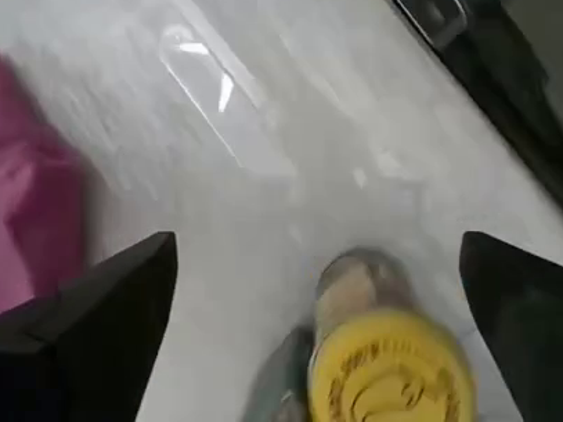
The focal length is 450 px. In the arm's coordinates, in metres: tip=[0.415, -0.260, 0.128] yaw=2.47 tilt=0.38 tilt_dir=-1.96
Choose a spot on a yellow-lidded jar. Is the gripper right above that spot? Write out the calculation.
Yellow-lidded jar: pixel (392, 367)
Where the gripper would land: (329, 216)
Gap right in the image ≈ 0.019 m
Gap up in the image ≈ -0.037 m
Image right, in the arm's axes = (cos(yaw), sin(yaw)) = (cos(2.47), sin(2.47)) = (-0.783, 0.622)
Image up, in the arm's axes = (-sin(yaw), cos(yaw)) = (-0.622, -0.783)
Move = gap right × image right + gap up × image up = 0.019 × (-0.783, 0.622) + (-0.037) × (-0.622, -0.783) = (0.008, 0.041) m
Target = tip + move = (0.415, -0.260) + (0.008, 0.041) = (0.423, -0.219) m
Distance to move = √(0.008² + 0.041²) = 0.042 m
Lined up (within 0.02 m)? 0.042 ≥ 0.02, so no
